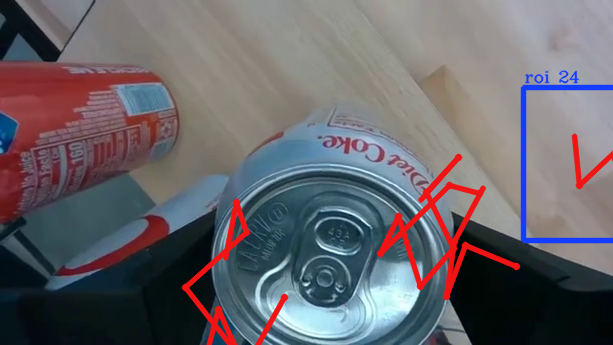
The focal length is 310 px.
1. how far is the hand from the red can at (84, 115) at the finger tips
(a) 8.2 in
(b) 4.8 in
b
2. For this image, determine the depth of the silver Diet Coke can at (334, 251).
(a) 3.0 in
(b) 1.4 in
a
